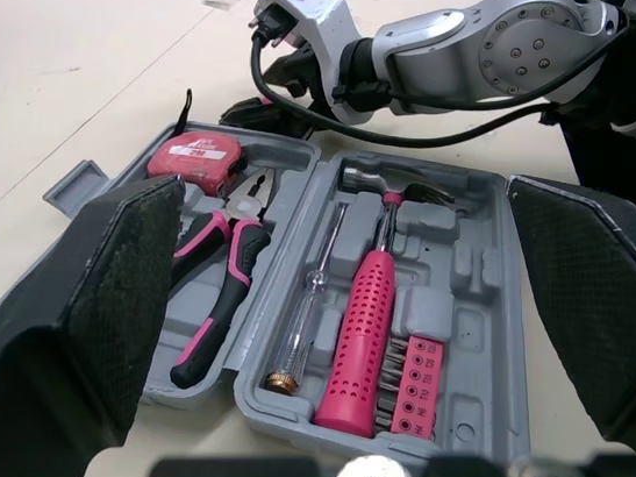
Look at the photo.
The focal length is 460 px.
The 3D distance between pixel <434, 347> and pixel <40, 159> comes to 340 mm.
Between pixel <511, 28> and pixel <40, 159>, the one closer to the camera is pixel <511, 28>.
In terms of distance to the camera, between pixel <471, 218> and pixel <420, 310> the larger belongs to pixel <471, 218>.
